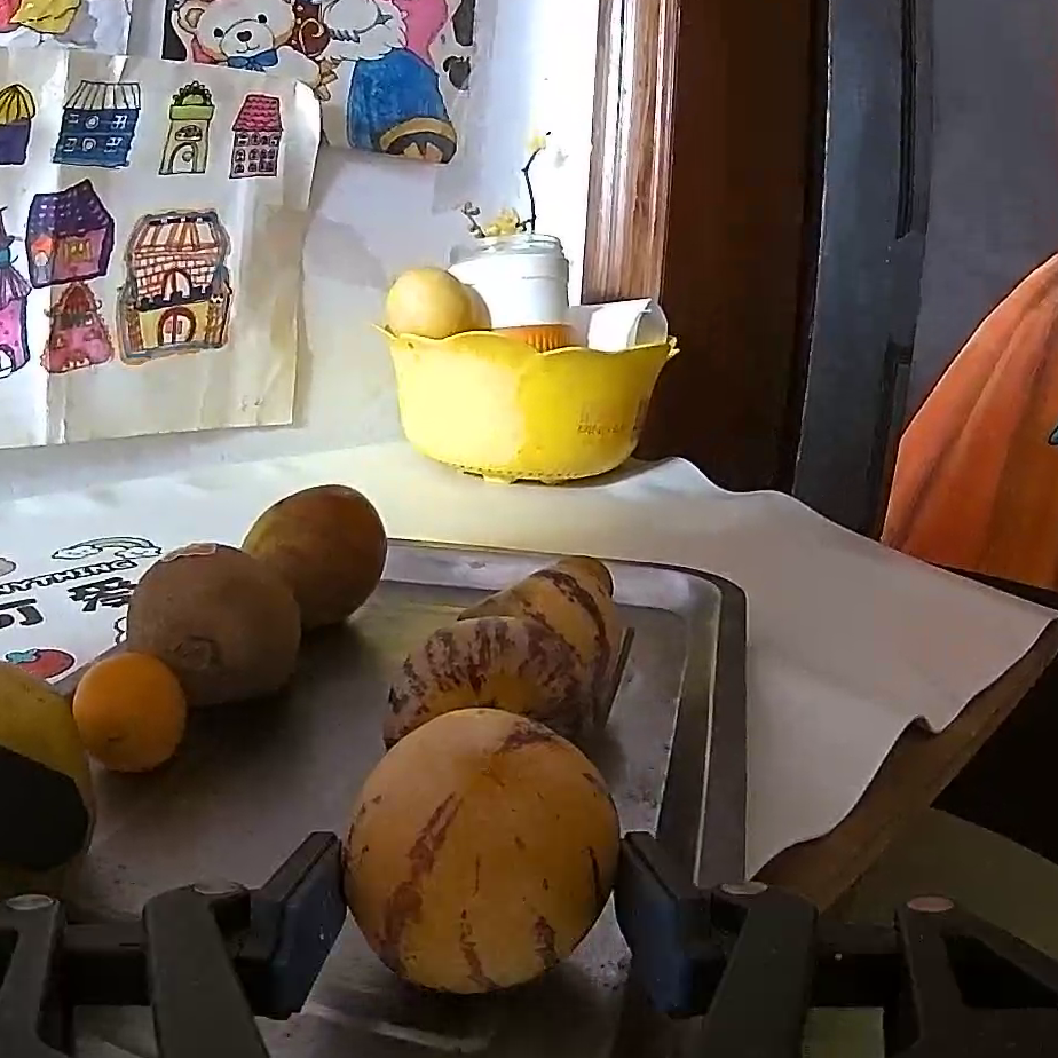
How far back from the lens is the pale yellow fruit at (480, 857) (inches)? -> The pale yellow fruit at (480, 857) lies at roughly 5 in from the camera.
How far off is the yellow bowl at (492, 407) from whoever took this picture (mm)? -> The yellow bowl at (492, 407) has a depth from the camera of 515 mm.
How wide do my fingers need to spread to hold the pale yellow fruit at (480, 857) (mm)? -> The estimated width of the pale yellow fruit at (480, 857) is 41 mm.
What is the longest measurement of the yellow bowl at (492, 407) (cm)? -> Taking its longest dimension, the yellow bowl at (492, 407) measures about 16 cm.
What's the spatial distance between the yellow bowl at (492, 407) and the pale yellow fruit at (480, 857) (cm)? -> From the yellow bowl at (492, 407) to the pale yellow fruit at (480, 857) it is 43 cm.
